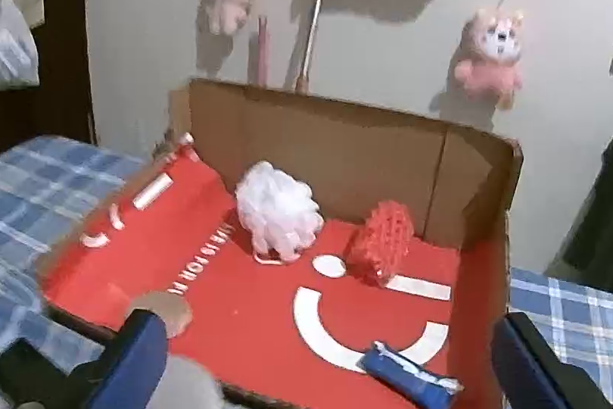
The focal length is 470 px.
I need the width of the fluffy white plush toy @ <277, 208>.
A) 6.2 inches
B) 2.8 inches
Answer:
B) 2.8 inches
